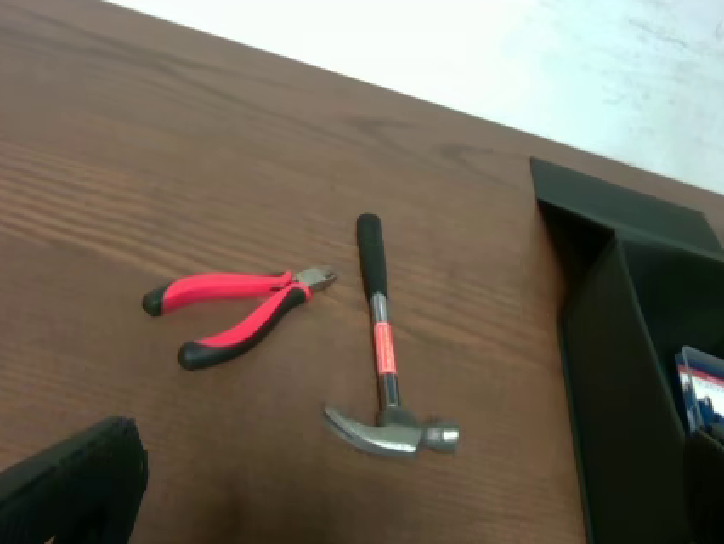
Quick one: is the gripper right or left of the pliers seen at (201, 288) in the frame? right
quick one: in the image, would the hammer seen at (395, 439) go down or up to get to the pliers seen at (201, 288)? up
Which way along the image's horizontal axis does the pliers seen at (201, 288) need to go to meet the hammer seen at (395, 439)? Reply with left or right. right
